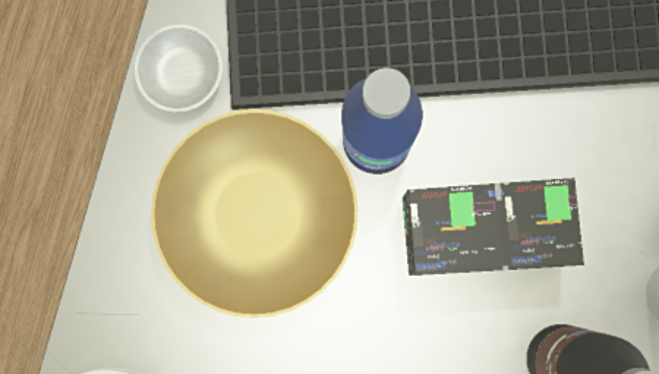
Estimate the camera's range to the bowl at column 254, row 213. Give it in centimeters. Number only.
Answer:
83
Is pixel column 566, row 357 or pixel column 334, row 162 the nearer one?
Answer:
pixel column 566, row 357
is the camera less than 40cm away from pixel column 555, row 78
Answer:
No
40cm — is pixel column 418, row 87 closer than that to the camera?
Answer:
No
